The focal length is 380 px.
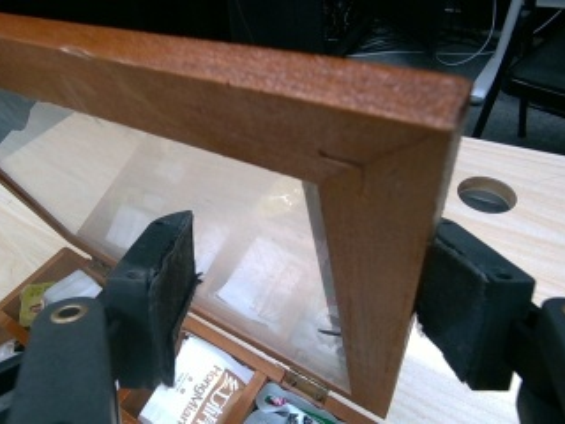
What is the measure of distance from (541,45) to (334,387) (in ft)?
3.563

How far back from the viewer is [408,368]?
0.853ft

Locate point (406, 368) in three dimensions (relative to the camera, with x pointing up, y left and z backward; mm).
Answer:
(-105, -83, -260)

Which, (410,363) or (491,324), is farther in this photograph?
(410,363)

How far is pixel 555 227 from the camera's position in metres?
0.330

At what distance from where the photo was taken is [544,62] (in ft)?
2.942

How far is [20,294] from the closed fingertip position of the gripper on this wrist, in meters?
0.252

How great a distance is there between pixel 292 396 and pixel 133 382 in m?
0.154

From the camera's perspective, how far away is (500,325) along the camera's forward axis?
7.2 cm

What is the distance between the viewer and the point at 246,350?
221mm

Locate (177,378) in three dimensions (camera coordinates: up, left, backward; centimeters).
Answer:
(-9.9, 6.3, -22.3)

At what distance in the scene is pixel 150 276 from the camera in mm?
69

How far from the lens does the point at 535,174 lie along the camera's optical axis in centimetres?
37.5

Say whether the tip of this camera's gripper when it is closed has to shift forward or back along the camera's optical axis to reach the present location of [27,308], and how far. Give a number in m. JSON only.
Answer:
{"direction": "forward", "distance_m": 0.157}

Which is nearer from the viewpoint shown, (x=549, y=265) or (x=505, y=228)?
(x=549, y=265)

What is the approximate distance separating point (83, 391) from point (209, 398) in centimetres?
19.0

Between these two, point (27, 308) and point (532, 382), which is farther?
point (27, 308)

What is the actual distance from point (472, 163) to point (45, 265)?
1.309 feet

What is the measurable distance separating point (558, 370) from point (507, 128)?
159.2 centimetres

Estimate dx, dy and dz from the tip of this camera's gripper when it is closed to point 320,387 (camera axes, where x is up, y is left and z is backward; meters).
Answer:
(-0.085, -0.017, -0.091)

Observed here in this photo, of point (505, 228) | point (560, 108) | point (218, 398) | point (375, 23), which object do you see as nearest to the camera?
point (218, 398)

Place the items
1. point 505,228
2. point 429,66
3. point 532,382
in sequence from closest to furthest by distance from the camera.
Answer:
1. point 532,382
2. point 505,228
3. point 429,66

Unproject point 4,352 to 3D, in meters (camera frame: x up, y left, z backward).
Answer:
(-0.094, 0.186, -0.245)

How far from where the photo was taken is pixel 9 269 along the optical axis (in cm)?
35.0

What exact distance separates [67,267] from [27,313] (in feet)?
0.138

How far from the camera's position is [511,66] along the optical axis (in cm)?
93.0

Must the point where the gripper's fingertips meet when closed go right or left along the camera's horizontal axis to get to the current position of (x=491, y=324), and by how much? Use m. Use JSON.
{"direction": "right", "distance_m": 0.035}
